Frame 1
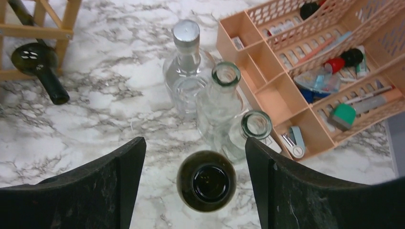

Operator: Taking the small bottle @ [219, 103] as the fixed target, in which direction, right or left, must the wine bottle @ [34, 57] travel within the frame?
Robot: right
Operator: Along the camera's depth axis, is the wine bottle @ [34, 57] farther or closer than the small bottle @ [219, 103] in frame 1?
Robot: farther
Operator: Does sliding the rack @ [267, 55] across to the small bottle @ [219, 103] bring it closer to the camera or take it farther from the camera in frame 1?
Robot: closer
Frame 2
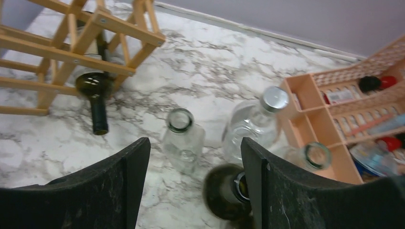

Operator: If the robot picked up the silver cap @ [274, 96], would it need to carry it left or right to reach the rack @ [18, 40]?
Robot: left
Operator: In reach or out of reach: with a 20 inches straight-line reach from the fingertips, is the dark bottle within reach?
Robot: yes
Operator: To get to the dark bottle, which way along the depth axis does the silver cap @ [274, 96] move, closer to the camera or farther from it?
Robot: farther
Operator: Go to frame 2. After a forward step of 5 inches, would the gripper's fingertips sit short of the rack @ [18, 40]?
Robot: yes
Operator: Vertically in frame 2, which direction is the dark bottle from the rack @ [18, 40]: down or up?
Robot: down
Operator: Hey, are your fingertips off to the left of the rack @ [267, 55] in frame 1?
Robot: yes
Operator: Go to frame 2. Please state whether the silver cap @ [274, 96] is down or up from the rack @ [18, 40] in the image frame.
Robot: down
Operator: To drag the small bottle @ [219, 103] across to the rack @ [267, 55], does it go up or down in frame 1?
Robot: up
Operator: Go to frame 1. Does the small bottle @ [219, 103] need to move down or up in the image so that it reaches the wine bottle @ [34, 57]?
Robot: up
